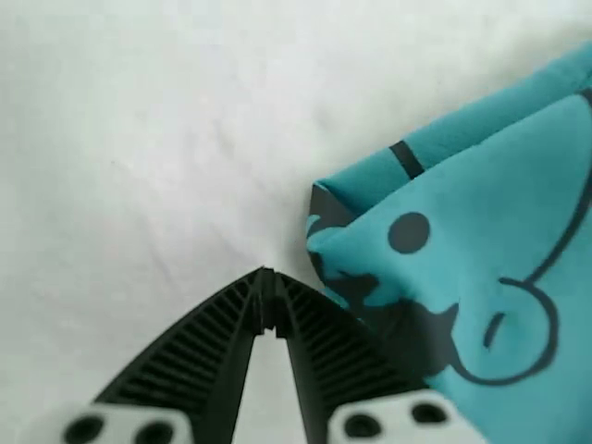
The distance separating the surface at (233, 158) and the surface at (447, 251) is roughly 0.070 m.
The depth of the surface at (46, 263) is 0.141 m.
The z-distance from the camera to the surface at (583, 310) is 0.125 m.
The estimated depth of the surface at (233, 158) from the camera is 0.131 m.
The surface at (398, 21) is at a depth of 0.121 m.
